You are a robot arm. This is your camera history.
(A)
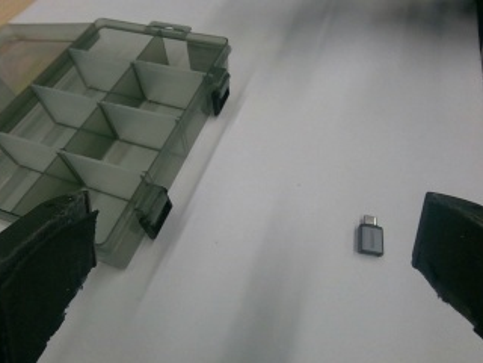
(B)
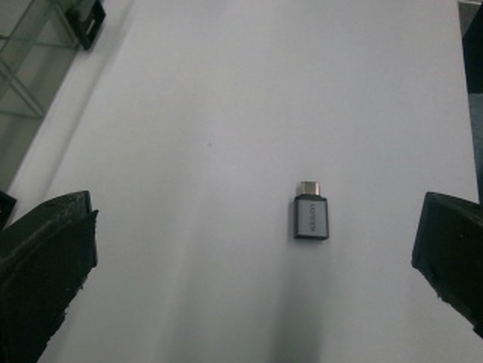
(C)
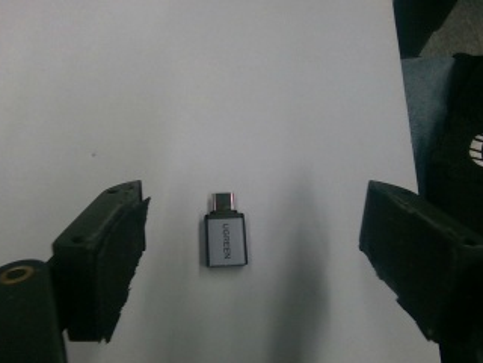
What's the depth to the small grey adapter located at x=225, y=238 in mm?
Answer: 116 millimeters.
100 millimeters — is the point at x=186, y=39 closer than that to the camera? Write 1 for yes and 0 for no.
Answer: 0
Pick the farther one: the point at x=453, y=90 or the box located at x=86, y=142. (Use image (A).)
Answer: The point at x=453, y=90.
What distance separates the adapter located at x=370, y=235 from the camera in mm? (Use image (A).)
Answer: 213 millimeters.
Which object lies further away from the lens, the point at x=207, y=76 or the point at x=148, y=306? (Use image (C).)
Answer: The point at x=207, y=76.
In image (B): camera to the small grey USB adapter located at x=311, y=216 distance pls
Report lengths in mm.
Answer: 147 millimeters.
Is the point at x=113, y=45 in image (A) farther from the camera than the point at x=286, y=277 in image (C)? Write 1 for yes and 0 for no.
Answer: 1
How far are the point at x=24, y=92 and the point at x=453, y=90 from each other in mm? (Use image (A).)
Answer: 357 millimeters.
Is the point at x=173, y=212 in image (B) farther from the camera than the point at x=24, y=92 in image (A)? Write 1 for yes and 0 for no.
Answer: 0
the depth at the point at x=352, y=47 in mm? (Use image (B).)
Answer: 196 millimeters.
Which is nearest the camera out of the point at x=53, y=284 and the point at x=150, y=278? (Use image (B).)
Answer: The point at x=53, y=284.
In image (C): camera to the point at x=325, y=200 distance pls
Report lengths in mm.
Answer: 134 millimeters.
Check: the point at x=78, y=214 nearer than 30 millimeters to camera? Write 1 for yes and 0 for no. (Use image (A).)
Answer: 0
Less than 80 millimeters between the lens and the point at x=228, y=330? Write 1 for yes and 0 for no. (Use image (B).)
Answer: 0
